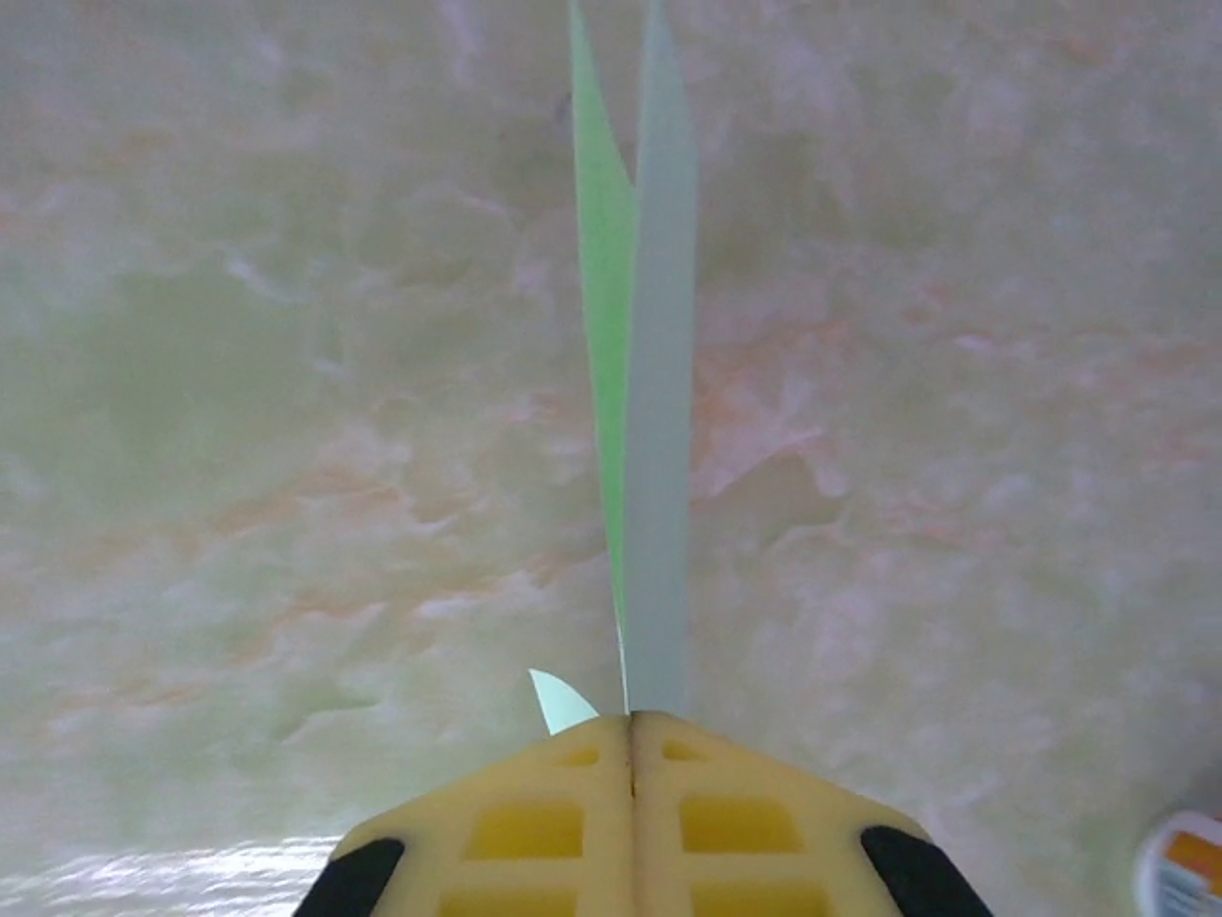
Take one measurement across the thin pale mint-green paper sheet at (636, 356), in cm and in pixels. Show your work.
Actual size ~ 3.3 cm
Endpoints: (590, 358), (691, 354)
Size in pixels = sqrt((691 - 590)**2 + (358 - 354)**2) = 101 px
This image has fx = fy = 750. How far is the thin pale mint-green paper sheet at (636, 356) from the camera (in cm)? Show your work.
Depth = focal length * actual size / size in pixels = 750 * 3.3 / 101 = 24.5 cm
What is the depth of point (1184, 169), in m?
0.300
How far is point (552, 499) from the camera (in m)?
0.228
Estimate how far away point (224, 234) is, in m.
0.205
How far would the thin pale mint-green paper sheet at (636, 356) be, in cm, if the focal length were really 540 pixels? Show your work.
Depth = focal length * actual size / size in pixels = 540 * 3.3 / 101 = 17.6 cm
